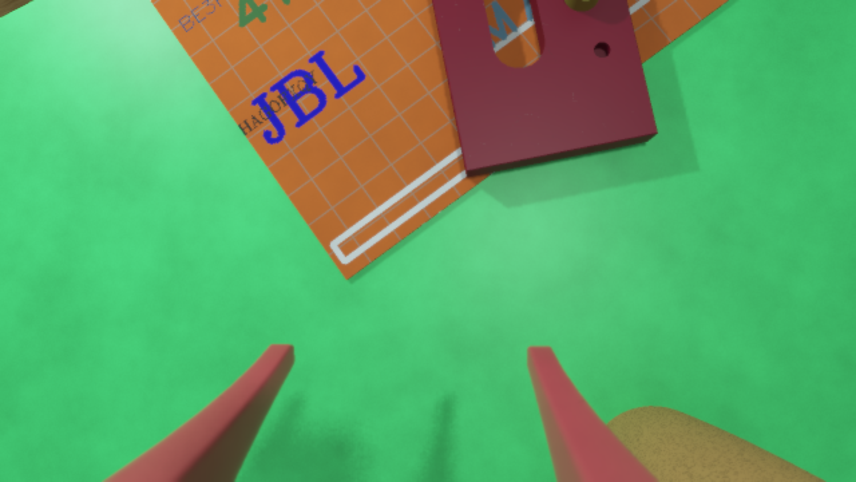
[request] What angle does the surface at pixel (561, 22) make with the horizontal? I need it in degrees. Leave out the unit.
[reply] 0
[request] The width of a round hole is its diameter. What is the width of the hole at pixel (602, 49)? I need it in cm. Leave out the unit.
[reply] 1
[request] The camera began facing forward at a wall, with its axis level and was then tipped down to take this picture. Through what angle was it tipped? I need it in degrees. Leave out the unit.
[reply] 84
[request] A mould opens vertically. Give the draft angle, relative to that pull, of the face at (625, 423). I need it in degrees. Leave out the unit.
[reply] 3
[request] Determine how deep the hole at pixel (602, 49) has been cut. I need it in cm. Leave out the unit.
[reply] 1
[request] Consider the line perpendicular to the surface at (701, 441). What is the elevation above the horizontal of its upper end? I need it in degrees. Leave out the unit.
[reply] 1
